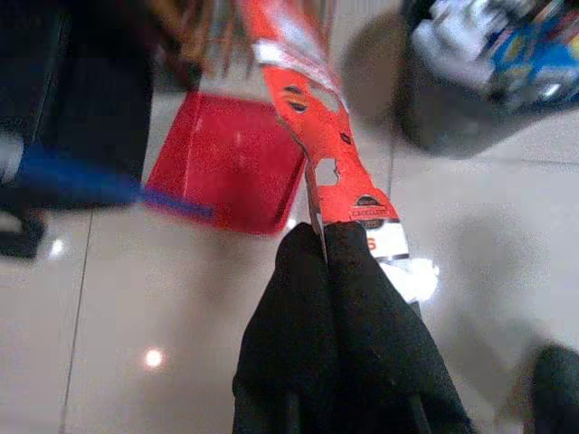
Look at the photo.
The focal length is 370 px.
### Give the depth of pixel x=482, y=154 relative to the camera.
63.3 centimeters

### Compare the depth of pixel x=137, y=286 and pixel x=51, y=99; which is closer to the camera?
Pixel x=51, y=99

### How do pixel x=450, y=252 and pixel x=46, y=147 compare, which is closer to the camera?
Pixel x=46, y=147

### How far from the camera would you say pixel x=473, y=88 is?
42.7 centimeters

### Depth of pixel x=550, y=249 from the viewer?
60.7 centimeters

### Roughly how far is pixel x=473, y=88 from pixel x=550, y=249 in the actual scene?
34.7 centimeters

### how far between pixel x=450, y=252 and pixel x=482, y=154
17.9 centimeters

